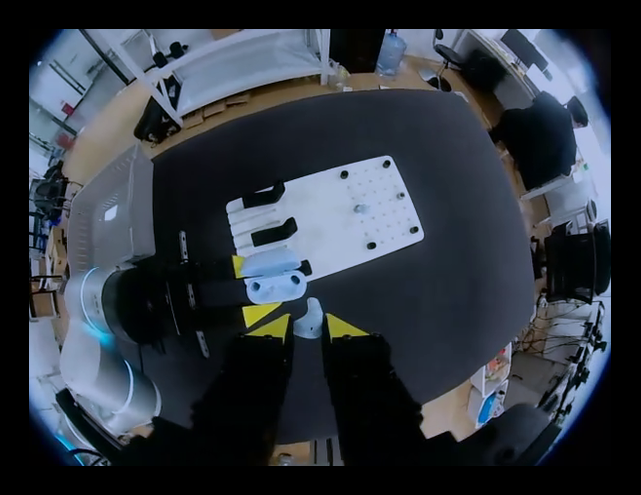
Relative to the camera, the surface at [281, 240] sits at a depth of 29.4 cm.
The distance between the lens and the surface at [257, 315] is 17.1 cm.
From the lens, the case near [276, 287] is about 16.2 cm away.
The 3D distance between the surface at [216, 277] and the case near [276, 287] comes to 5.9 cm.
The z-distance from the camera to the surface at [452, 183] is 33.4 cm.
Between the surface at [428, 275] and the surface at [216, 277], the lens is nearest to the surface at [216, 277].
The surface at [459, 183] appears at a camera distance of 33.5 cm.
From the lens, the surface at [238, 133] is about 33.0 cm away.
